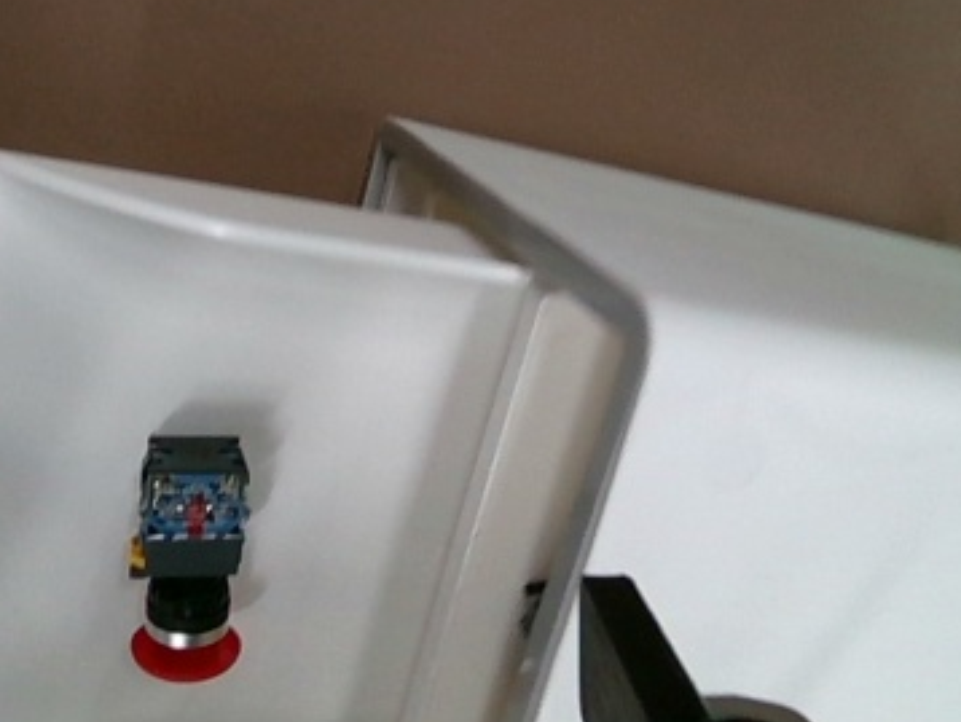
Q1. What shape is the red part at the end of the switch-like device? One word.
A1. Round

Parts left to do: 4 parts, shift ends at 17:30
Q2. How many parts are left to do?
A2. 4 parts

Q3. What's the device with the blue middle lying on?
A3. It's lying on a smooth, glossy white surface.

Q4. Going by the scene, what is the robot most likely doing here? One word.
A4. Picking

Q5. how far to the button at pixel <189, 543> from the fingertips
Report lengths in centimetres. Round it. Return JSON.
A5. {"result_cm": 19}

